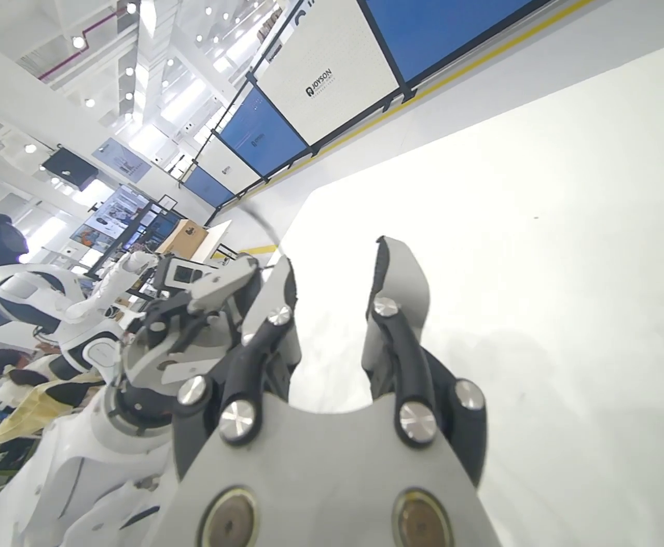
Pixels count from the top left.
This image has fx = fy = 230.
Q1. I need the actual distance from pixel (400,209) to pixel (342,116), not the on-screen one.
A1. 273.9 cm

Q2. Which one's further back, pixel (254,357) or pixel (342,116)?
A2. Pixel (342,116)

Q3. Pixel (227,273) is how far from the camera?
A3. 17.3 cm

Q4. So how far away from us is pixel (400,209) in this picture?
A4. 40.9 cm

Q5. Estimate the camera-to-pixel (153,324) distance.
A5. 15.8 cm

